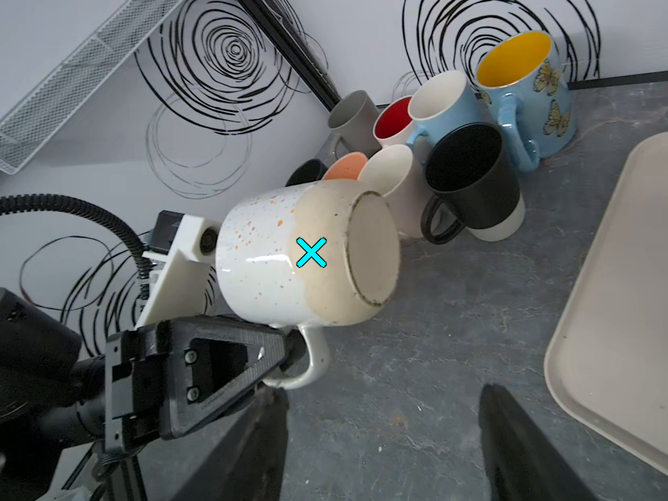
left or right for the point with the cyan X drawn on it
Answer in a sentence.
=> Left for the point with the cyan X drawn on it.
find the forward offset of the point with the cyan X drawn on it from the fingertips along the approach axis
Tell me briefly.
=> About 9.6 cm.
